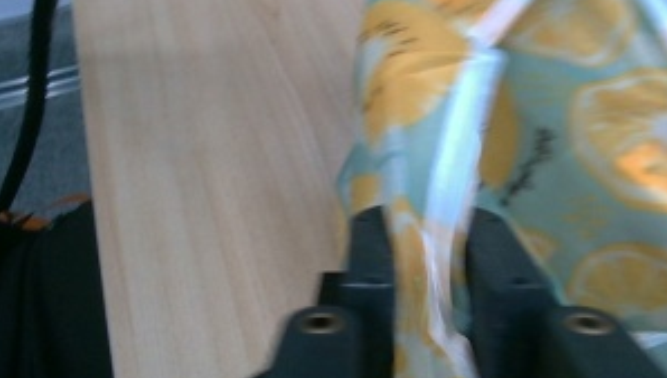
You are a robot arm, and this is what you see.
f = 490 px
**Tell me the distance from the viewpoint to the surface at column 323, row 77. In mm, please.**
Approximately 342 mm.

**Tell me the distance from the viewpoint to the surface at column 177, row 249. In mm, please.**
Approximately 271 mm.

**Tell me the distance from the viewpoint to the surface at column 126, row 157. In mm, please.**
Approximately 313 mm.

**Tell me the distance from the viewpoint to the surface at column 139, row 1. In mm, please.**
Approximately 410 mm.

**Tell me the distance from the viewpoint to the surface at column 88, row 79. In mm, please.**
Approximately 359 mm.

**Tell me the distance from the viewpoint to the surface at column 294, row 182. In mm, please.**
Approximately 291 mm.

